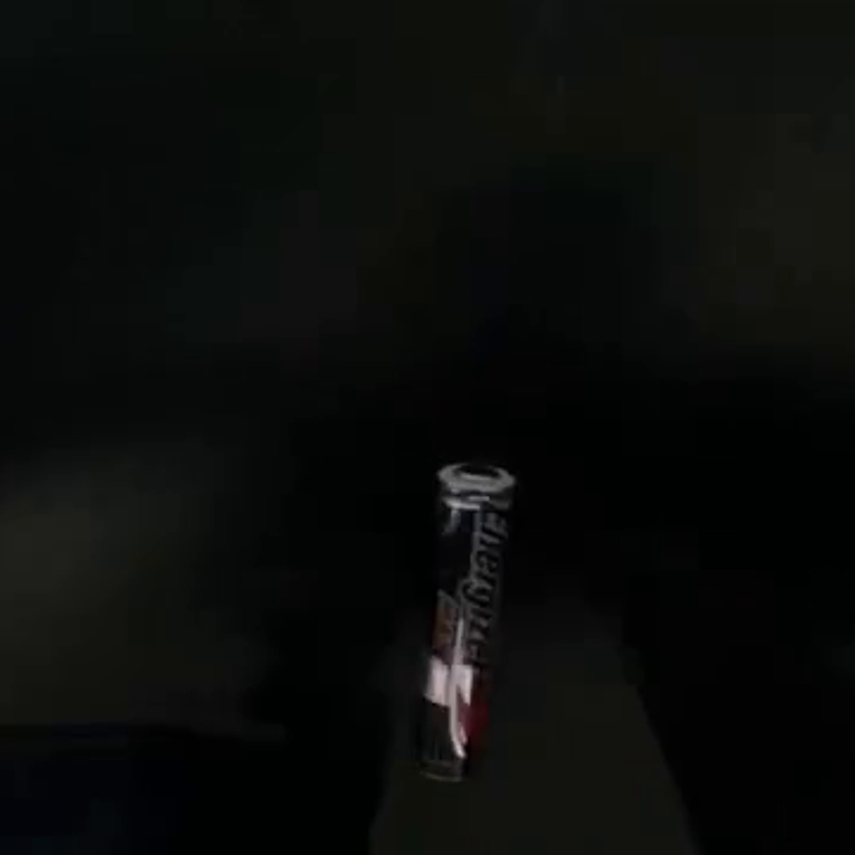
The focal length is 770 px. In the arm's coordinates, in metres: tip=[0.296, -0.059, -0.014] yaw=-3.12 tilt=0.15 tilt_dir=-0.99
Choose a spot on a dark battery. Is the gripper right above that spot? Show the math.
Dark battery: at (476, 654)
Going straight down, the gripper lands at: (508, 568)
Offset right in the picture ≈ -0.004 m
Offset up in the picture ≈ -0.006 m
Picture right, in the arm's axes = (cos(yaw), sin(yaw)) = (cos(-3.12), sin(-3.12)) = (-1.000, -0.022)
Picture up, in the arm's axes = (-sin(yaw), cos(yaw)) = (0.022, -1.000)
Move = offset right · picture right + offset up · picture up = -0.004 · (-1.000, -0.022) + (-0.006) · (0.022, -1.000) = (0.004, 0.006) m
New position = tip + move = (0.296, -0.059) + (0.004, 0.006) = (0.300, -0.053) m
Distance to move = √(0.004² + 0.006²) = 0.007 m
Lined up (within 0.02 m)? 0.007 < 0.02, so yes
